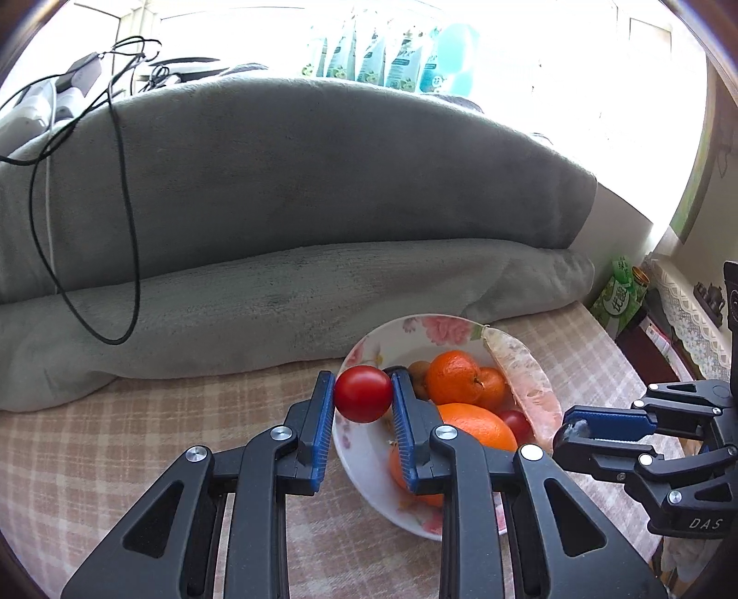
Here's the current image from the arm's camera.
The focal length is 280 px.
Can you tell how far the floral plate seen at (369, 452) is from the camera in mm?
Answer: 156
Do you think point (502, 204) or the red cherry tomato seen at (363, 393) is closer to the camera?
Answer: red cherry tomato seen at (363, 393)
Given point (155, 433) and point (463, 273), return the one farther from the camera.
Answer: point (463, 273)
Going by depth from the camera, is point (495, 409) the nearer one relative to point (417, 437)?
Answer: nope
